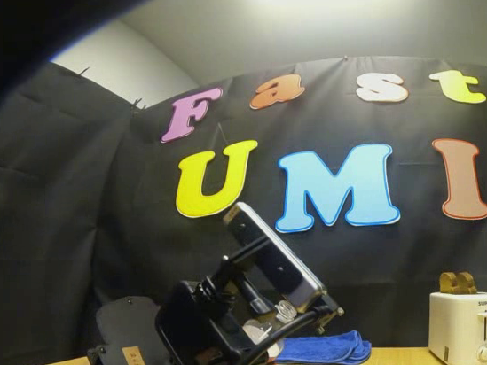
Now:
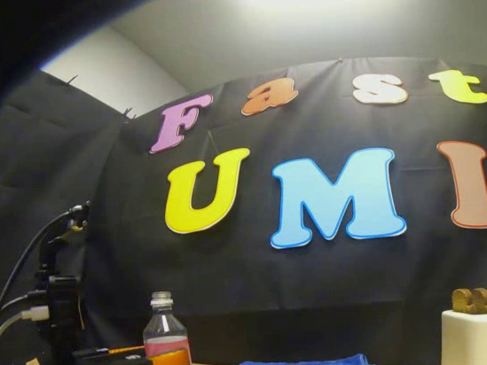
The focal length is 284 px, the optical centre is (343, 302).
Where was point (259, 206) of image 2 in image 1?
[265, 194]
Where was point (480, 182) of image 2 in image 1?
[471, 177]
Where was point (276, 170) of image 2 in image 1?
[282, 161]
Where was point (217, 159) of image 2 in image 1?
[227, 150]
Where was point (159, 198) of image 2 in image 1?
[170, 185]
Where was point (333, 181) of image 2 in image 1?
[334, 172]
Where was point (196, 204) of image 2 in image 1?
[206, 190]
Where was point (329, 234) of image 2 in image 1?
[329, 220]
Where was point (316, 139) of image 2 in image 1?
[320, 133]
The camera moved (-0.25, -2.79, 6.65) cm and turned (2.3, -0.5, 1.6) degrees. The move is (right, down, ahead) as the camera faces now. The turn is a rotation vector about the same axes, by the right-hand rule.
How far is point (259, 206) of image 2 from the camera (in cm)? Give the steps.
Match in image 1: (265, 194)
Lens distortion: too large to triangulate
Depth ≈ 71.7 cm
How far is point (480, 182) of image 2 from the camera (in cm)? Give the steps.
Match in image 1: (471, 177)
Lens distortion: too large to triangulate
Depth ≈ 67.0 cm
